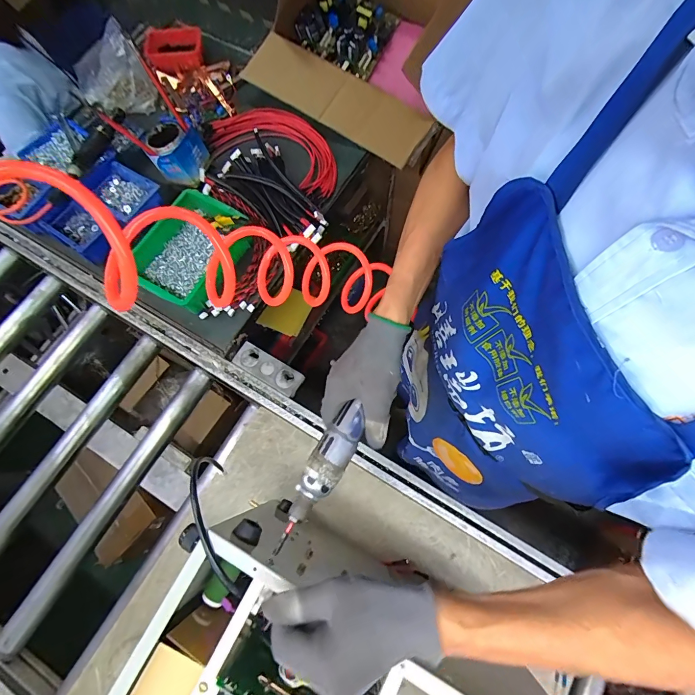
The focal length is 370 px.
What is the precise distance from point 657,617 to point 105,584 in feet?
4.08

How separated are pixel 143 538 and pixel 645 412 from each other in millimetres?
1223

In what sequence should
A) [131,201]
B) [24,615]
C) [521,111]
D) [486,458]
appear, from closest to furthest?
[521,111]
[486,458]
[24,615]
[131,201]

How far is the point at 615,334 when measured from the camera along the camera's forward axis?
0.20 m

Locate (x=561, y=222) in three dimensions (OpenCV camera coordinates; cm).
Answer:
(13.2, -7.7, 22.7)

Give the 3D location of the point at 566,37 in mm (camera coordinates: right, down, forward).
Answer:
(130, -184, 218)

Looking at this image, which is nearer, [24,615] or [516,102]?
[516,102]

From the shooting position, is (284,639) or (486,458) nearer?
(284,639)

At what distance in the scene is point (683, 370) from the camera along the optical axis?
0.18 meters

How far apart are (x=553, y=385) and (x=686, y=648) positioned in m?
0.23

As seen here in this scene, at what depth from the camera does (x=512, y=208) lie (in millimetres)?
269

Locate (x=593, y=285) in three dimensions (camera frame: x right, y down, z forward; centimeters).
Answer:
(13.7, -3.5, 20.5)

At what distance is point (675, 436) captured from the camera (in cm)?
19.8

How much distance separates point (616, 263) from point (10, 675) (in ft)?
3.39

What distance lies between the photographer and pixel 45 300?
2.782 ft

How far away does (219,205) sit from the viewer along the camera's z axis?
82.9cm

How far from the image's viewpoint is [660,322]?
0.596 ft

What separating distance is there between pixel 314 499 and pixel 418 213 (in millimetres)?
340

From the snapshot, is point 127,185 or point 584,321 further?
point 127,185

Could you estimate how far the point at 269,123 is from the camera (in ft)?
3.08

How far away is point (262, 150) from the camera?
0.90 metres

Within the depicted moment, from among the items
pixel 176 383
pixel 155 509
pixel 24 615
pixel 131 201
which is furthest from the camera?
pixel 176 383

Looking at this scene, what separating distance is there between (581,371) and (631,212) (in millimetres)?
95
